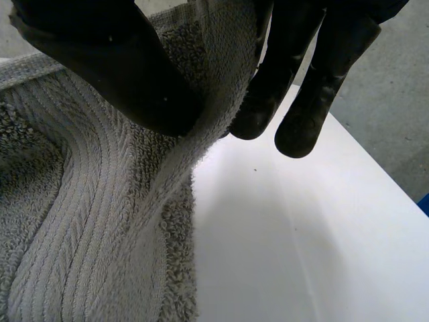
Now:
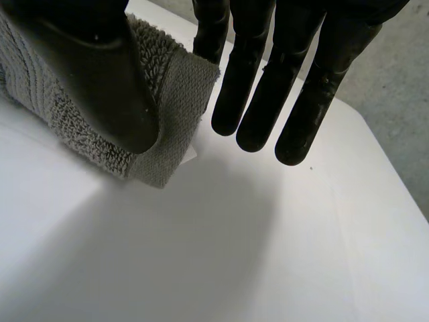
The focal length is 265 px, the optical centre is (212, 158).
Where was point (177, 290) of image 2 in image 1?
out of view
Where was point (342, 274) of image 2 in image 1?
[294, 267]
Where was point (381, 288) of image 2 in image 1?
[336, 264]
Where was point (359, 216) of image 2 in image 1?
[310, 197]
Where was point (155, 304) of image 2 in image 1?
out of view
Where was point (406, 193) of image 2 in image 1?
[360, 151]
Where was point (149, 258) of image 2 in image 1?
out of view
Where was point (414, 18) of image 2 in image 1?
out of view
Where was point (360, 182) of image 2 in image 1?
[310, 161]
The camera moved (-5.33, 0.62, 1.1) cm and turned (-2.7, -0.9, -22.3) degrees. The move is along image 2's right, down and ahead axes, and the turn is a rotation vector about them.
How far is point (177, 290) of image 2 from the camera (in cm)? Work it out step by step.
Same point in image 1: out of view, so can't triangulate
Depth by eye ≈ 10.9 cm
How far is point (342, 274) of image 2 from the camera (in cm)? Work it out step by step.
Same point in image 1: (294, 267)
Lens distortion: small
With the camera's turn undone = (294, 267) rotated by (2.7, 0.9, 22.3) degrees = (252, 276)
Shift in x = 252 - 342 = -90 px
Pixels from centre = 252 - 212 = 40 px
Depth = (focal length · move right - pixels from centre · move ahead) / shift = (265 · (-5.33) - 40 · 1.1) / (-90) = (-1412.45 - 44) / (-90) = -1456.45 / (-90) = 16.2 cm
